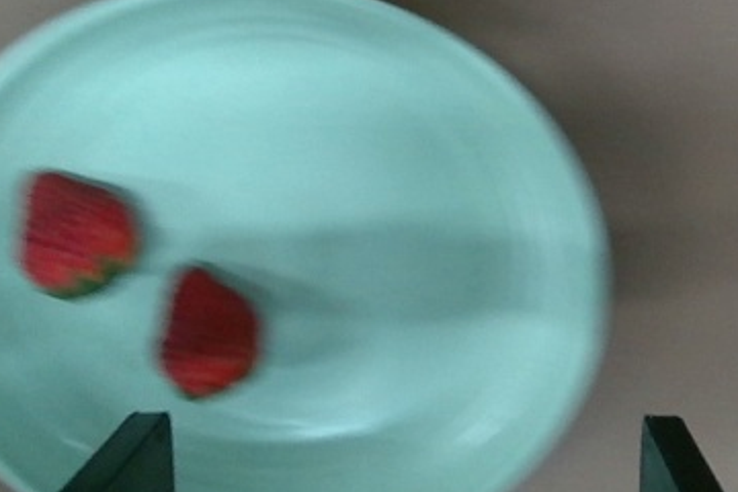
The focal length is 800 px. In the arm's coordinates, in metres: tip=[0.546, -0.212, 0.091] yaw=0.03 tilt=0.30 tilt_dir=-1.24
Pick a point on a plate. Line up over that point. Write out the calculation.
Plate: pixel (351, 165)
Spot straight below the gripper: (398, 221)
Error right in the image ≈ -0.013 m
Error up in the image ≈ 0.020 m
Image right, in the arm's axes = (cos(yaw), sin(yaw)) = (cos(0.03), sin(0.03)) = (1.000, 0.030)
Image up, in the arm's axes = (-sin(yaw), cos(yaw)) = (-0.030, 1.000)
Move = error right · image right + error up · image up = -0.013 · (1.000, 0.030) + 0.020 · (-0.030, 1.000) = (-0.014, 0.020) m
New position = tip + move = (0.546, -0.212) + (-0.014, 0.020) = (0.532, -0.192) m
Length of the move = √((-0.014)² + 0.020²) = 0.024 m
Already lined up (within 0.02 m)? 0.024 ≥ 0.02, so no
